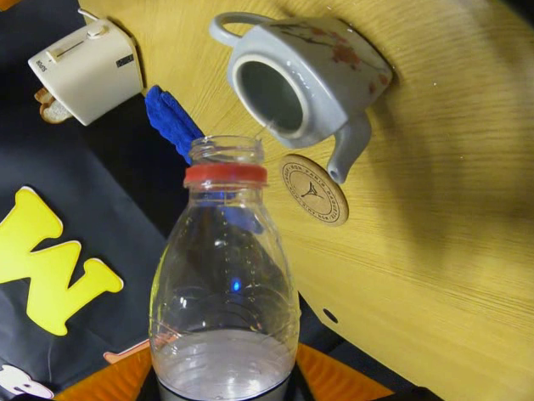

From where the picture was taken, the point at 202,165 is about 4in away.
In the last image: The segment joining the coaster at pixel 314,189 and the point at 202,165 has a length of 10in.
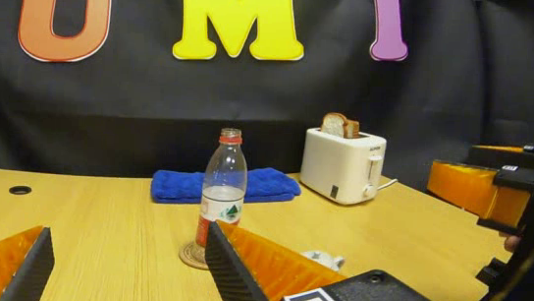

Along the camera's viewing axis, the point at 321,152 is 29in out.
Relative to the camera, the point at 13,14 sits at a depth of 20in.
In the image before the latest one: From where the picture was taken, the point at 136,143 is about 19in away.
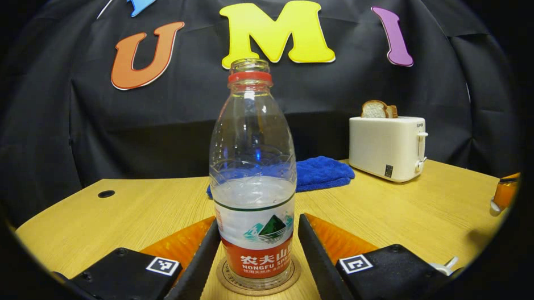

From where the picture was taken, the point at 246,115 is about 4in away.
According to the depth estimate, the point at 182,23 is 16in from the camera.
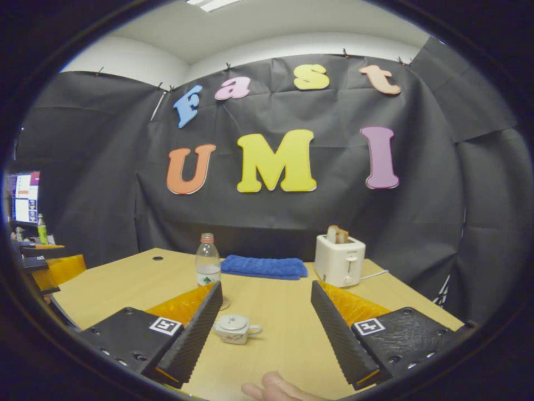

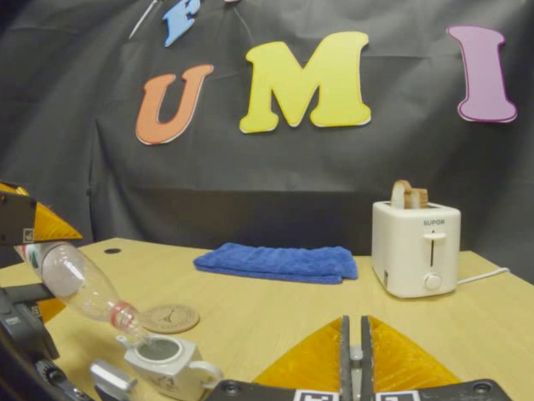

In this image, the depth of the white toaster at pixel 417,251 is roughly 15in.
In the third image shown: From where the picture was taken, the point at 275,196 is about 4in away.
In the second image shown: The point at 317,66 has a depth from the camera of 31in.
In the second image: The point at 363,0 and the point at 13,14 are 37in apart.
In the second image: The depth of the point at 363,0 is 29in.
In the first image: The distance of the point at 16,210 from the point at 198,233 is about 23in.
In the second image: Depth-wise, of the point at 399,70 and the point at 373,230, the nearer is the point at 373,230.
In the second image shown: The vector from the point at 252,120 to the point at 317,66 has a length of 9in.
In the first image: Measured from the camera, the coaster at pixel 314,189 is 13in away.
